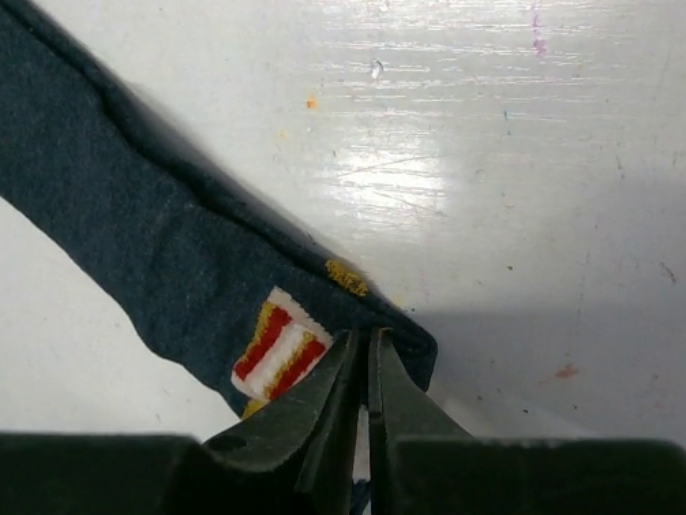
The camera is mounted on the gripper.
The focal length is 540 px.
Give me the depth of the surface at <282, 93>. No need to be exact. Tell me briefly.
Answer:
It's roughly 6 inches from the lens.
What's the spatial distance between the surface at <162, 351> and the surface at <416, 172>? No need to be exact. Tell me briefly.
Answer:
roughly 5 inches
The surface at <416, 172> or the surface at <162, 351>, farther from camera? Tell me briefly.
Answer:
That would be the surface at <162, 351>.
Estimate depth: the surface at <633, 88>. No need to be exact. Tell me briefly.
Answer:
Close to 4 inches.
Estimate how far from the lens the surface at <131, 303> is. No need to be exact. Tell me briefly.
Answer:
Around 8 inches.
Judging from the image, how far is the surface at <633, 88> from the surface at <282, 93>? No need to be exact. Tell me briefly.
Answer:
About 3 inches apart.
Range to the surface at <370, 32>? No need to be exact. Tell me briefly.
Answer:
That's 5 inches.
